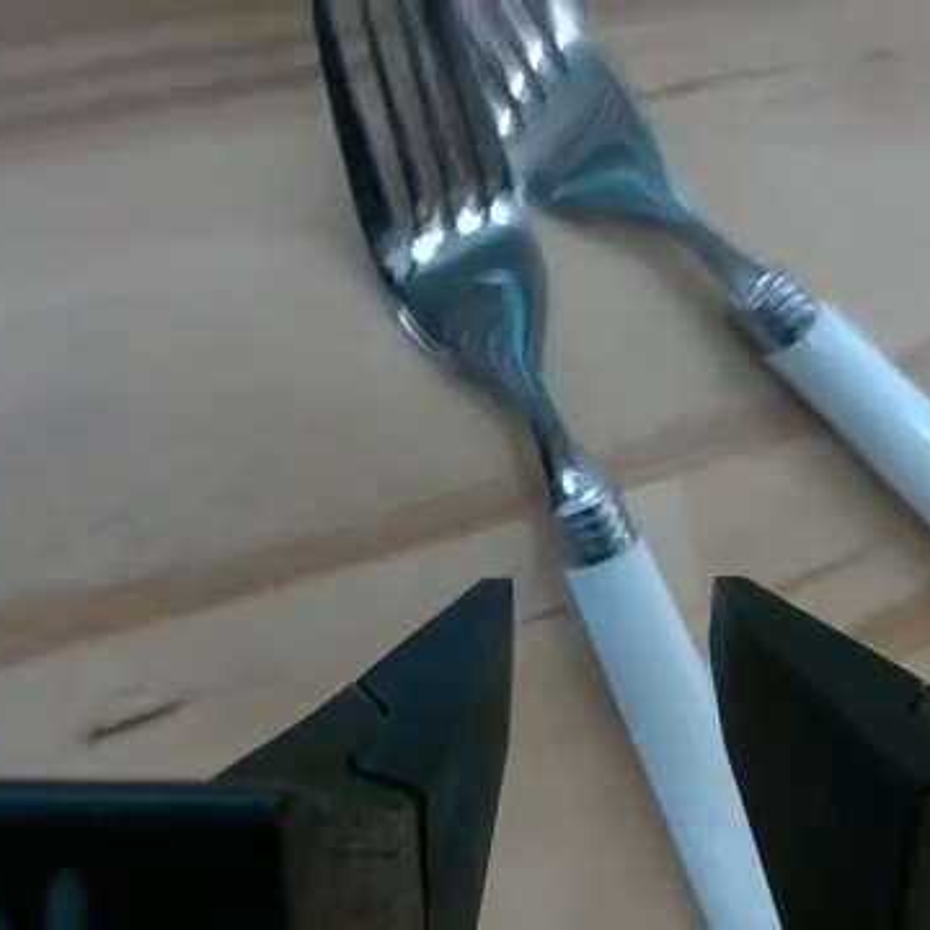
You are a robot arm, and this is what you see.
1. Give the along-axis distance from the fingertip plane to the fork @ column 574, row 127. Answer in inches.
Approx. 1.4 in
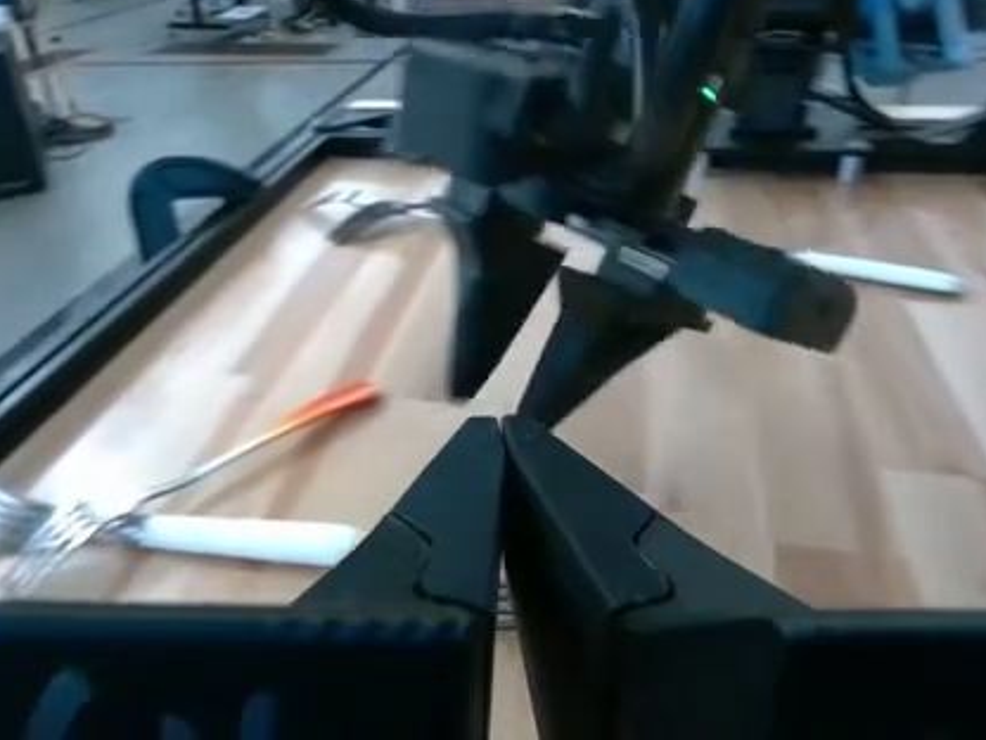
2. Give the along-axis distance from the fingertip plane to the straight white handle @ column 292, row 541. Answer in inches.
Approx. 5.5 in
